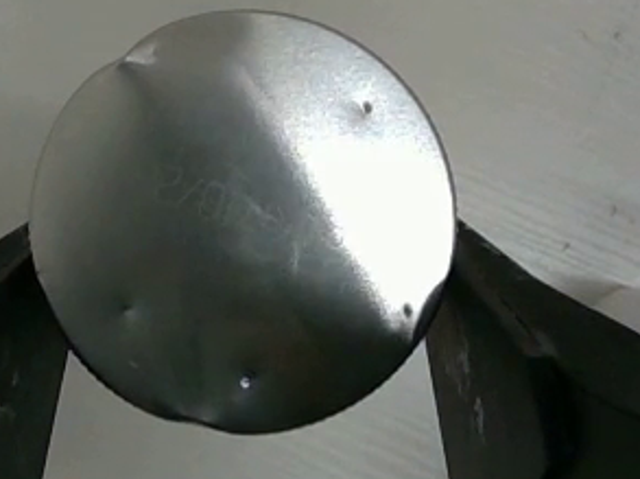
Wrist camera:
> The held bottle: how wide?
55 millimeters
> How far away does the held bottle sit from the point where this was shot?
110 millimeters
